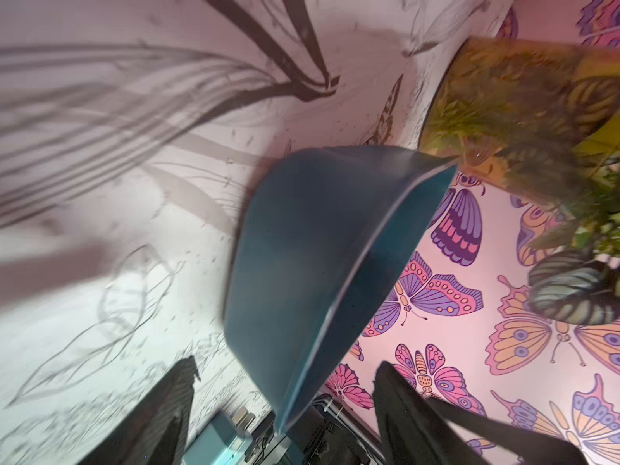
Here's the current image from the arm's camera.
Query: Which of these is closer to the viewer: pixel (x=108, y=38) or pixel (x=376, y=111)?
a) pixel (x=108, y=38)
b) pixel (x=376, y=111)
Result: a) pixel (x=108, y=38)
Query: From where this photo was taken, how far away is pixel (x=476, y=163)?
a) 19.5 centimeters
b) 50.9 centimeters
c) 31.5 centimeters
Result: c) 31.5 centimeters
Query: From the camera's viewpoint, is pixel (x=241, y=165) closer in than pixel (x=390, y=34)?
a) No
b) Yes
Result: b) Yes
Query: Could you estimate how far pixel (x=267, y=245) is from the camera?
a) 2.8 centimeters
b) 5.5 centimeters
c) 10.9 centimeters
Result: c) 10.9 centimeters
Query: How far is pixel (x=23, y=429) from where the picture was taken?
a) 4.0 centimeters
b) 8.7 centimeters
Result: b) 8.7 centimeters
Query: How far is pixel (x=267, y=245) to pixel (x=108, y=38)?
a) 7.7 centimeters
b) 2.4 centimeters
c) 4.3 centimeters
d) 13.6 centimeters
Result: a) 7.7 centimeters
Query: If I drew a straight line from pixel (x=241, y=165) to pixel (x=376, y=111), how long would it be?
a) 6.7 centimeters
b) 13.1 centimeters
c) 51.3 centimeters
d) 26.0 centimeters
Result: b) 13.1 centimeters
